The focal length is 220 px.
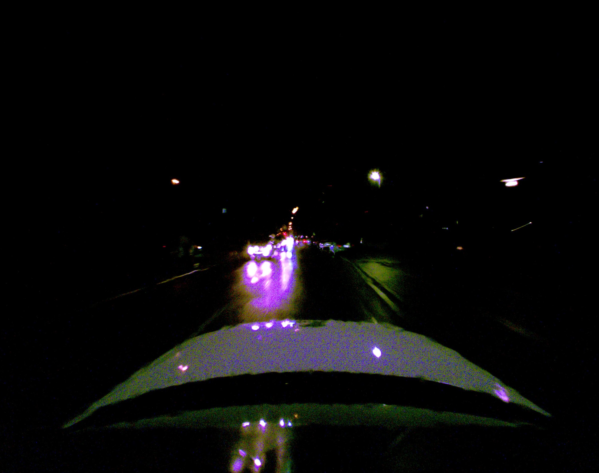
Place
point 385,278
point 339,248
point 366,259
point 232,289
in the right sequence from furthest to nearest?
point 339,248, point 366,259, point 385,278, point 232,289

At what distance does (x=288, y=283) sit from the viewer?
7800 mm

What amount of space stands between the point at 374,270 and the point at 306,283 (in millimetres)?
4132

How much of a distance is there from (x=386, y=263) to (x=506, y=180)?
9240 millimetres

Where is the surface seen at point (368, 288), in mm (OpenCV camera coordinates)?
(1932, 1578, 6739)

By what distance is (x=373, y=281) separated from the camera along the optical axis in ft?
24.8

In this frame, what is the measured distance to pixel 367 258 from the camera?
17765mm

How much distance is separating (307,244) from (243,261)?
165ft

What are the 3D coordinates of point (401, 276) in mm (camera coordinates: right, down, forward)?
(3678, 1535, 8445)

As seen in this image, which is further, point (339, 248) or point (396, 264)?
point (339, 248)

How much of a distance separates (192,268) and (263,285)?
6.00 metres

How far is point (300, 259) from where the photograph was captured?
16324mm

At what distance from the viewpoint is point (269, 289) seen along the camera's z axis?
681 cm

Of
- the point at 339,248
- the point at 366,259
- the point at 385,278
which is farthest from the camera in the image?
the point at 339,248

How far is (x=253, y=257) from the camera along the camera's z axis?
17.3m

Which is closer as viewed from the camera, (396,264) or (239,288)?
(239,288)

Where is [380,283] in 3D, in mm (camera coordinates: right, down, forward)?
(2447, 1506, 7137)

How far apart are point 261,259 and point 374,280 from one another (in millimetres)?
11209

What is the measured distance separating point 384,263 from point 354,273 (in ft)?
15.7

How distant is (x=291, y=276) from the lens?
8777mm

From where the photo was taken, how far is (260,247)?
57.5 ft

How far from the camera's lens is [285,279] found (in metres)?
8.31
